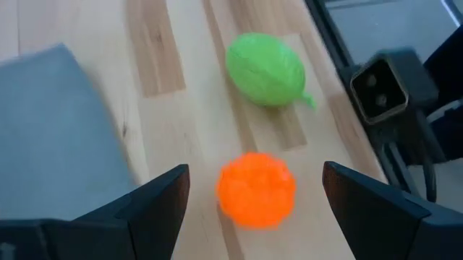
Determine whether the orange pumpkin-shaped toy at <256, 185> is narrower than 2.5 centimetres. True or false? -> False
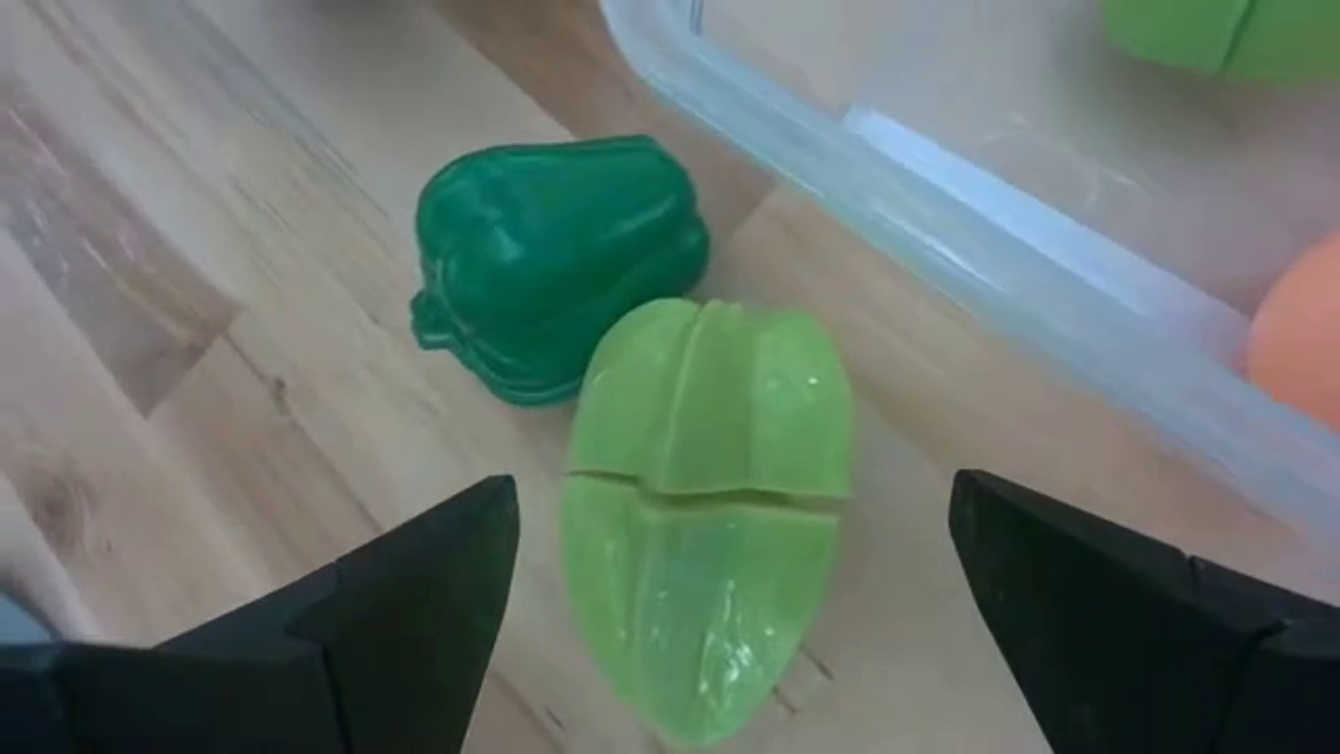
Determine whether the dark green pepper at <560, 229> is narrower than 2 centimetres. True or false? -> False
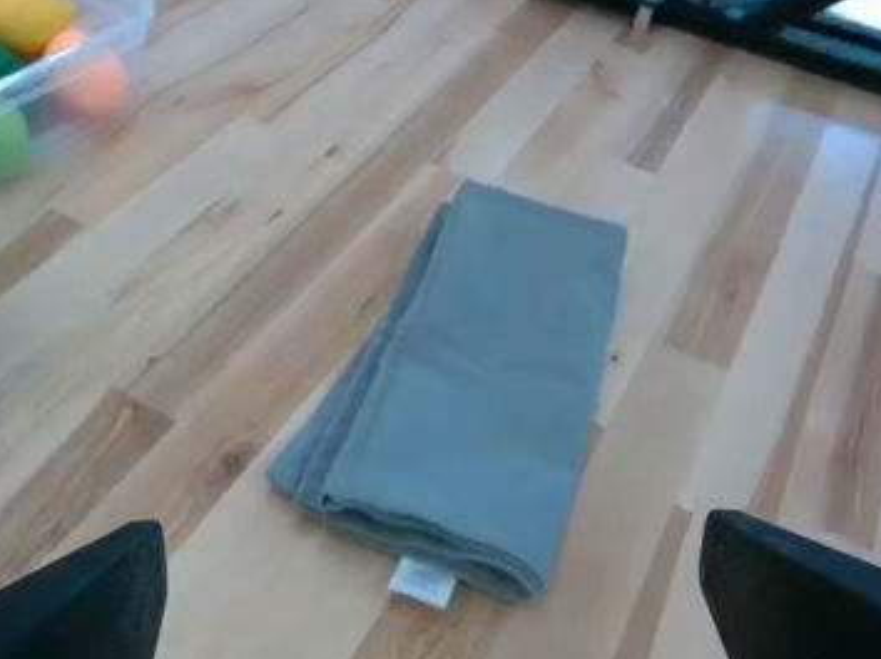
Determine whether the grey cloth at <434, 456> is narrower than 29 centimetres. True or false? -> True
